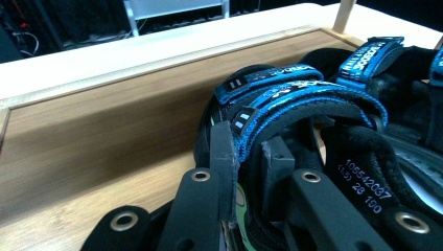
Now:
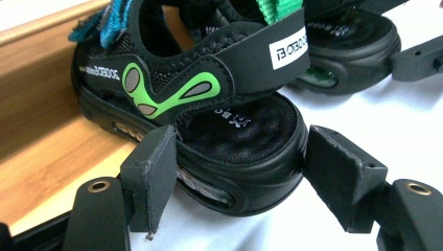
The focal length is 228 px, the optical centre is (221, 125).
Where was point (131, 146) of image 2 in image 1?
hidden
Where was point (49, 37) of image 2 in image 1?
[161, 77]
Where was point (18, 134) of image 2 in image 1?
[122, 161]
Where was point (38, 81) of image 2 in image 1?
[145, 116]
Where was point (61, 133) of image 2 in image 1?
[153, 170]
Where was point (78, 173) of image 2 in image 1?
hidden
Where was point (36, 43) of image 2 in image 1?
[151, 81]
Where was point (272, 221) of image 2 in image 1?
out of view
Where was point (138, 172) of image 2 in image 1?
on the gripper
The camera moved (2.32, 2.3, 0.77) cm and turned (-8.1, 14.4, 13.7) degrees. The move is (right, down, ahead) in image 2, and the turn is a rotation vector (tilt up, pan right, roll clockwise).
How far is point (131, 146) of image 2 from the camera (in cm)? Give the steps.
Same point in image 1: hidden, so can't triangulate
Estimated depth ≈ 14.8 cm
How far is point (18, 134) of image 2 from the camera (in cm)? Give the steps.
Same point in image 1: (122, 161)
Lens distortion: small
Without the rotation = (122, 161) rotated by (8.1, -14.4, -13.7) degrees = (57, 164)
Parallax in x = 57 - 18 = 39 px
Pixels from centre = 57 - 221 = -164 px
Depth = (focal length × move right - pixels from centre × move ahead) / parallax = (228 × 2.32 - (-164) × 0.77) / 39 = (528.96 - (-126.28)) / 39 = 655.24 / 39 = 16.8 cm
